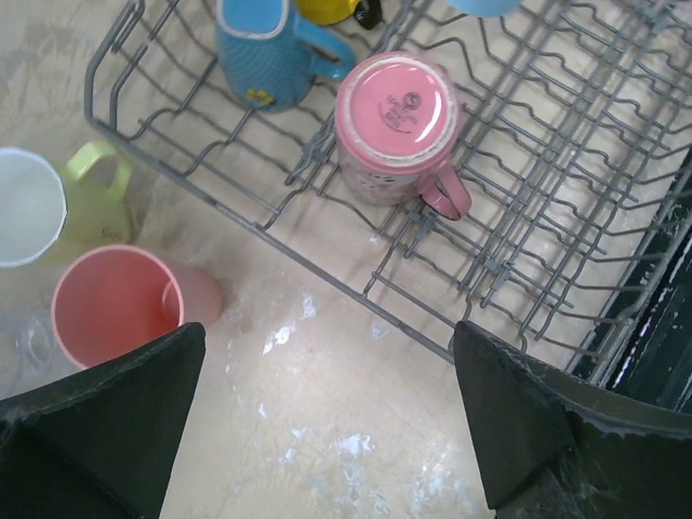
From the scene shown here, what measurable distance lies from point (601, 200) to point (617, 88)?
0.110m

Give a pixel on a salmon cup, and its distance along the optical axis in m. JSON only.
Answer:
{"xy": [114, 304], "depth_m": 0.325}

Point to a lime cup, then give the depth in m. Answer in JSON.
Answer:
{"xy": [76, 199], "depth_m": 0.300}

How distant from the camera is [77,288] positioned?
0.284m

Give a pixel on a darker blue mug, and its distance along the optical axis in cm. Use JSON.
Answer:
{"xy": [265, 55], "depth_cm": 31.2}

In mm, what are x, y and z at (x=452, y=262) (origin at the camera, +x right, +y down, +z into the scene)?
(96, -1, 398)

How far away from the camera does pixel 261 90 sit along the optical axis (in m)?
0.353

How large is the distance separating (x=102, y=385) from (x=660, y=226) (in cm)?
47.4

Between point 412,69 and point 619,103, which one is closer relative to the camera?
point 412,69

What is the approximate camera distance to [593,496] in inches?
2.59

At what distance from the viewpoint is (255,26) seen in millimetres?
295

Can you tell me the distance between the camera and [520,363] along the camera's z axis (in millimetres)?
102

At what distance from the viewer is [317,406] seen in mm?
394

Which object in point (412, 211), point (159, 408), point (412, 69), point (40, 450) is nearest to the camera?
point (40, 450)

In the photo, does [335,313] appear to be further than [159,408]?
Yes

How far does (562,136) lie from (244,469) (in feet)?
1.432

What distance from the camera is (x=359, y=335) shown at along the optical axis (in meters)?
0.396

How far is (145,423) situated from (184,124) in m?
0.363

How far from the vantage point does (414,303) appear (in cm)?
38.0

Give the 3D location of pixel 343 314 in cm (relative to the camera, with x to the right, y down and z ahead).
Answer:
(-0.8, 4.8, 39.7)
